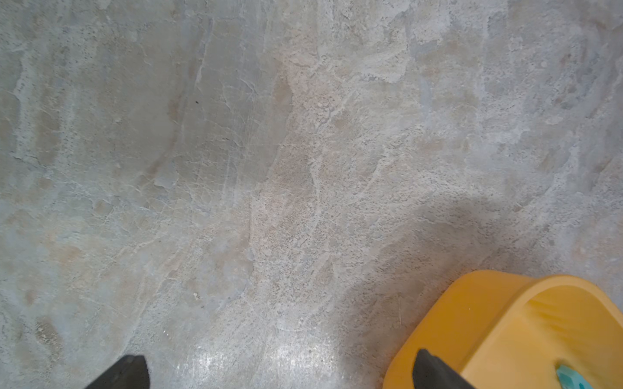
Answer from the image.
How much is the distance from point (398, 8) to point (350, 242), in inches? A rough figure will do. 7 inches
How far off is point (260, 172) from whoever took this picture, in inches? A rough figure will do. 8 inches
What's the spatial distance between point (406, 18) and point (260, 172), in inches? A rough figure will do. 6 inches
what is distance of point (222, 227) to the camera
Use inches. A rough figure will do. 8 inches
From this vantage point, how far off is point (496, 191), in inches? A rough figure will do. 10 inches
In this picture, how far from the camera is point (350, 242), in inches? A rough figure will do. 9 inches
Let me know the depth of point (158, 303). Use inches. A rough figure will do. 7 inches
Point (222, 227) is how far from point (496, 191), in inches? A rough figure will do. 9 inches
